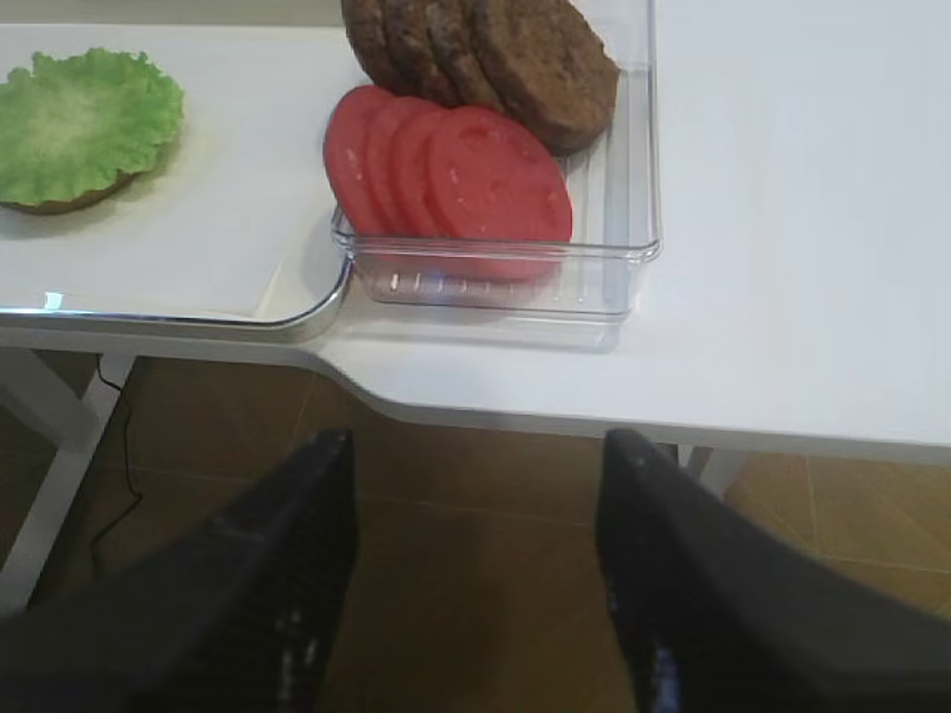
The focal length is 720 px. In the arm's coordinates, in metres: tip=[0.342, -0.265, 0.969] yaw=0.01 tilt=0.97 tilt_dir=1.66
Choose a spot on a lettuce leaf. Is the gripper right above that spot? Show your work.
Lettuce leaf: at (91, 118)
Where the gripper would land: (527, 654)
Offset right in the picture ≈ -0.220 m
Offset up in the picture ≈ 0.264 m
Picture right, in the arm's axes = (cos(yaw), sin(yaw)) = (cos(0.01), sin(0.01)) = (1.000, 0.010)
Picture up, in the arm's axes = (-sin(yaw), cos(yaw)) = (-0.010, 1.000)
Move = offset right × picture right + offset up × picture up = -0.220 × (1.000, 0.010) + 0.264 × (-0.010, 1.000) = (-0.223, 0.262) m
Goal = tip + move = (0.342, -0.265) + (-0.223, 0.262) = (0.119, -0.003) m
Distance to move = √((-0.223)² + 0.262²) = 0.344 m
Lined up (within 0.02 m)? 0.344 ≥ 0.02, so no
